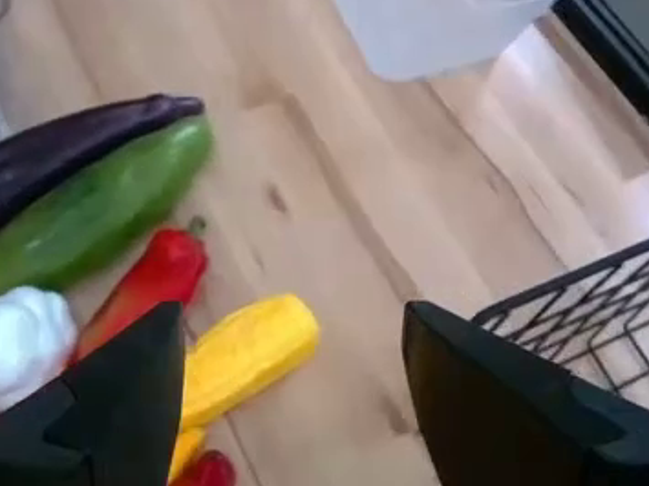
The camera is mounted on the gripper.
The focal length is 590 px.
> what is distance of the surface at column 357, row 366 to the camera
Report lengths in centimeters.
approx. 33.9cm
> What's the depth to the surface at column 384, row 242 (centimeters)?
approx. 37.3cm
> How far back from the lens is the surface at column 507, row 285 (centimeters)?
approx. 37.8cm
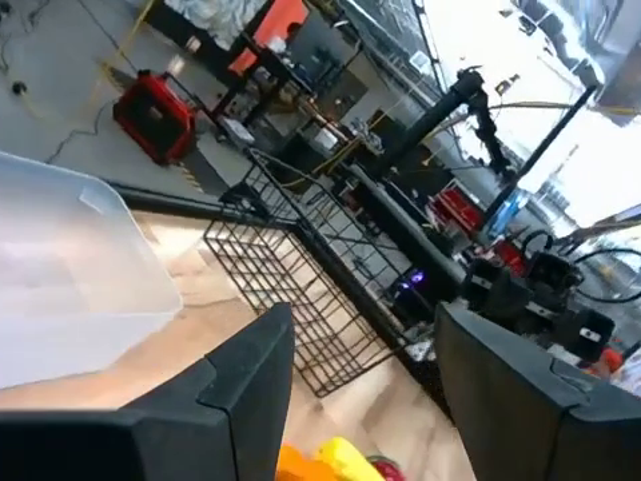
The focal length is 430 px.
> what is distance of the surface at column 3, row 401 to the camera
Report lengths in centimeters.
approx. 22.4cm
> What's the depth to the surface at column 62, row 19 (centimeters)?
approx. 344.5cm
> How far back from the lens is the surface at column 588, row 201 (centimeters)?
approx. 333.2cm
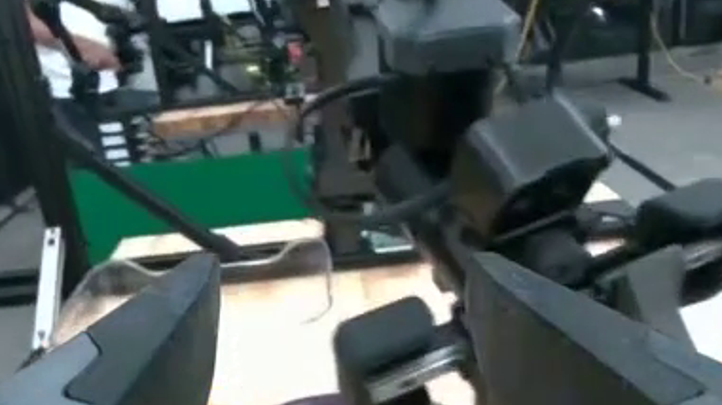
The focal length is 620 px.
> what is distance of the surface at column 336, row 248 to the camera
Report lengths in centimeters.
approx. 83.0cm
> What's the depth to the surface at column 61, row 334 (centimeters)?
approx. 71.6cm
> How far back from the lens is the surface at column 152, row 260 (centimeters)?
approx. 85.7cm
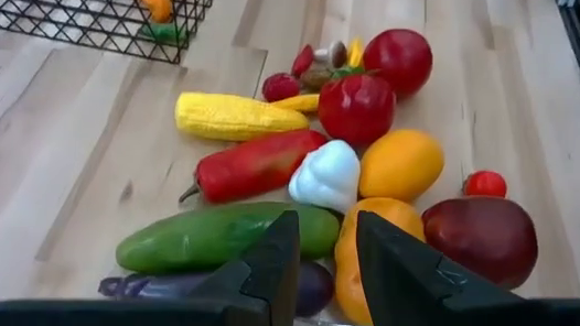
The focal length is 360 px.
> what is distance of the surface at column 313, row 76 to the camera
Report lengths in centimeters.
approx. 36.6cm
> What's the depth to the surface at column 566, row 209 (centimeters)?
approx. 31.4cm
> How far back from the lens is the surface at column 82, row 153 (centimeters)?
approx. 32.6cm
